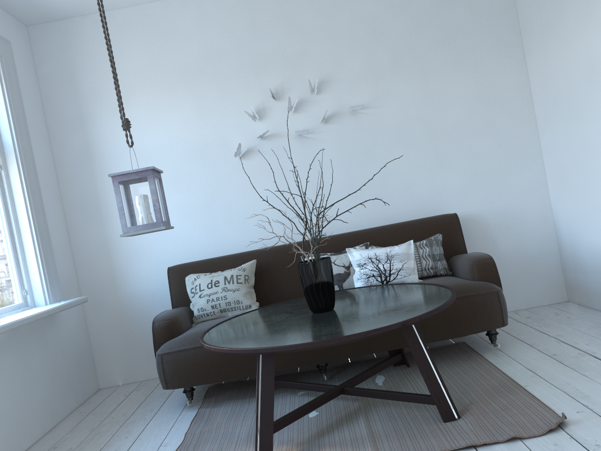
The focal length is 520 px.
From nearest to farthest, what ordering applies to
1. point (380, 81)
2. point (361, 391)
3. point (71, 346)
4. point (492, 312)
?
point (361, 391) < point (492, 312) < point (71, 346) < point (380, 81)

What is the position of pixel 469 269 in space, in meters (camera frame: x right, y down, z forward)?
(1.05, 0.22, 3.23)

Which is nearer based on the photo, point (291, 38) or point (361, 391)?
point (361, 391)

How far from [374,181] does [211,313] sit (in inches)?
61.4

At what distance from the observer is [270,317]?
2.79 m

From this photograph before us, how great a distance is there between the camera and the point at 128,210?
8.54 ft

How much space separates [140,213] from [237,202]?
4.59ft

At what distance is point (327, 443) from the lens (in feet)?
7.48

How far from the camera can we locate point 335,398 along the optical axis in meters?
2.81

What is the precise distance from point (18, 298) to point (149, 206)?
53.0 inches

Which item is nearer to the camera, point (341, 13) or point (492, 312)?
point (492, 312)

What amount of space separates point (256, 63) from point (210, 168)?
2.83ft

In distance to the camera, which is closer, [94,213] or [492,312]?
[492,312]

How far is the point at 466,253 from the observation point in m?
3.52

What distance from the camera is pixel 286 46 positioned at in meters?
3.93

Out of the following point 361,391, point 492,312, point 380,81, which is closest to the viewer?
point 361,391

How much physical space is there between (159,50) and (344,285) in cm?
225

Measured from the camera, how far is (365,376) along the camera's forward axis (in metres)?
2.82

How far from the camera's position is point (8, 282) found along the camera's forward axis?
3.21m

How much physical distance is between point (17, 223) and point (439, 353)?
9.23ft

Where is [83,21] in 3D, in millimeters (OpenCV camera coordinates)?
(-1639, -1613, 3932)

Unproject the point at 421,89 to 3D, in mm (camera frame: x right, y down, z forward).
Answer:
(912, -1100, 3937)

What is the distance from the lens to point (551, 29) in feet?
11.5
